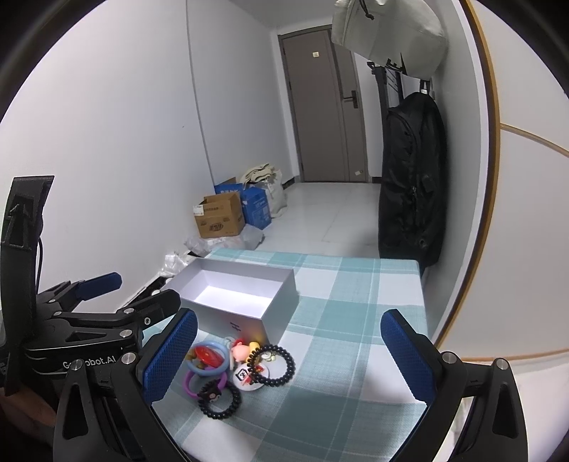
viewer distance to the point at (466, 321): 34.0 cm.
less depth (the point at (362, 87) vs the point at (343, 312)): The point at (343, 312).
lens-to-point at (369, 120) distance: 198.2 cm.
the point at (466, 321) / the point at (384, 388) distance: 33.0 cm.
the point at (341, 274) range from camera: 36.6 cm.
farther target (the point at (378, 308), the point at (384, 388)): The point at (378, 308).
